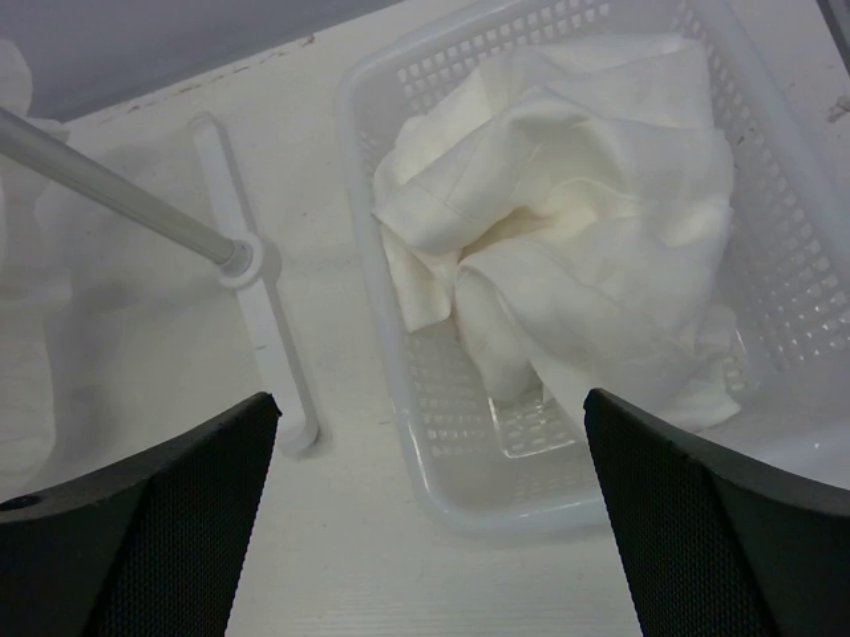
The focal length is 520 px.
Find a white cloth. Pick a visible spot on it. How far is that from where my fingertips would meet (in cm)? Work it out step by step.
Where the fingertips would meet: at (430, 389), depth ~ 14.9 cm
White cloth: at (553, 205), depth ~ 33.5 cm
Ahead = object depth - fingertip depth = 33.5 - 14.9 = 18.6 cm
Right of the fingertips ~ 7.7 cm
Down from the fingertips ~ -9.6 cm
Straight-line distance = sqrt(ahead**2 + right**2 + down**2) = sqrt(18.6**2 + 7.7**2 + (-9.6)**2) = 22.3 cm
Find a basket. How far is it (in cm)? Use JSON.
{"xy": [497, 470], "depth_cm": 35.8}
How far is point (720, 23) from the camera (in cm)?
31.9
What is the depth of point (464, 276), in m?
0.326
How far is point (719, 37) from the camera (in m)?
0.320
